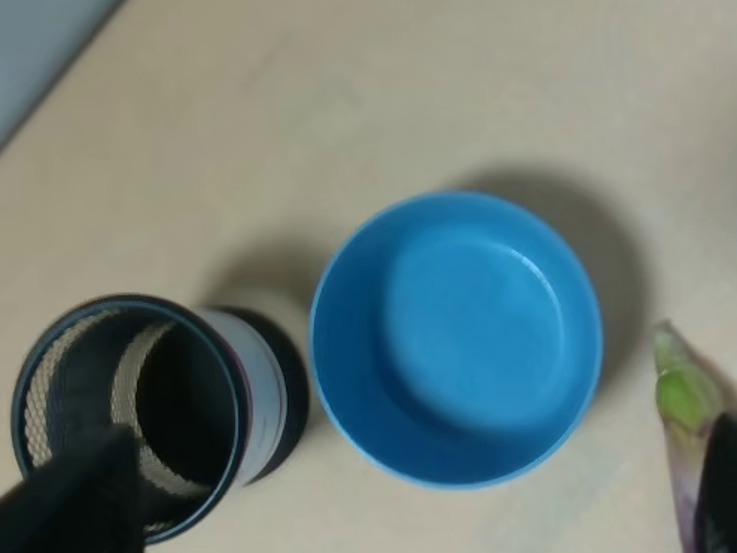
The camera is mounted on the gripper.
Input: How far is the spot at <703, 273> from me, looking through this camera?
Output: Roughly 38.1 cm from the viewpoint.
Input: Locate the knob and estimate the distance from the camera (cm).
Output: I'd need a view that shows the knob, and this one doesn't.
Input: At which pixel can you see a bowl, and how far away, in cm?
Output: <456, 336>, 39.8 cm
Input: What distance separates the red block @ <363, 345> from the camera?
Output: The camera can't see the red block from here.
